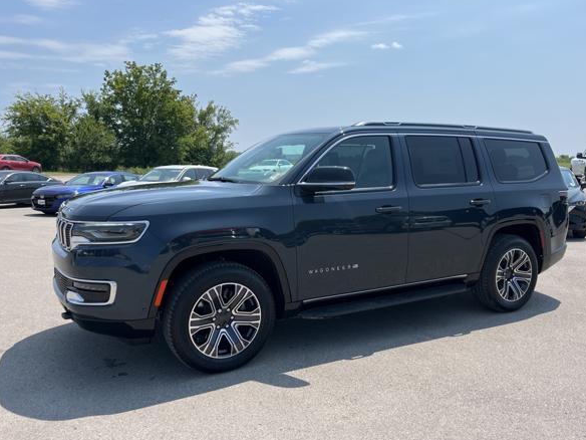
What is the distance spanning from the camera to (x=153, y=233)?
369 cm

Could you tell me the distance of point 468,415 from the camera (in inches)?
131

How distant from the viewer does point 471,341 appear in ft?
15.5

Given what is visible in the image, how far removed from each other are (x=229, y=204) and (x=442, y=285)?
2.44 metres

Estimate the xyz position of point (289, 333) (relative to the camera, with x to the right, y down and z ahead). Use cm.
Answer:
(-3, 110, 500)

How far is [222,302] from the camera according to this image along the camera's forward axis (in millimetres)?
3973

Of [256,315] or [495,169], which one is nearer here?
[256,315]

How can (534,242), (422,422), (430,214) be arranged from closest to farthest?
(422,422), (430,214), (534,242)

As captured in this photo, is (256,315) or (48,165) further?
(48,165)

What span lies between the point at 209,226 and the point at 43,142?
55.4 m

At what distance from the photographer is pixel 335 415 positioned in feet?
11.0

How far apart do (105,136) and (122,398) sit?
56081 mm

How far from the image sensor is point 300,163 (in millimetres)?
4365

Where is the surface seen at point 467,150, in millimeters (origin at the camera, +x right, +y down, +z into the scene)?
(1839, -737, 5359)

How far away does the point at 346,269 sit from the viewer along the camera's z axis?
443 cm

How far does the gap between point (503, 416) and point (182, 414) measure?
210 centimetres

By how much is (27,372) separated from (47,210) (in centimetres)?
1317

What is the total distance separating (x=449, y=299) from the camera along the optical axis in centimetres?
620

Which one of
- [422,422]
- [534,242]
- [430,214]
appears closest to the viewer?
[422,422]

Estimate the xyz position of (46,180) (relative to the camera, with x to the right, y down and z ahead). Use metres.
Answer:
(-9.21, -1.48, 19.29)

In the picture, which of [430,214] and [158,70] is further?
[158,70]

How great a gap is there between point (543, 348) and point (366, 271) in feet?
5.64

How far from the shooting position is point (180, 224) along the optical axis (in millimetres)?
3768
